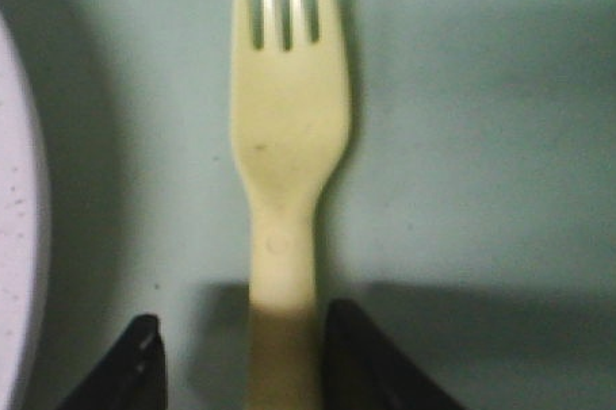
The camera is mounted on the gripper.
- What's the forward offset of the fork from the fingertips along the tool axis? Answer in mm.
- 36 millimeters
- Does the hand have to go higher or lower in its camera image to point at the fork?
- up
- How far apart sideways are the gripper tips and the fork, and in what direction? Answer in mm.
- right by 7 millimeters
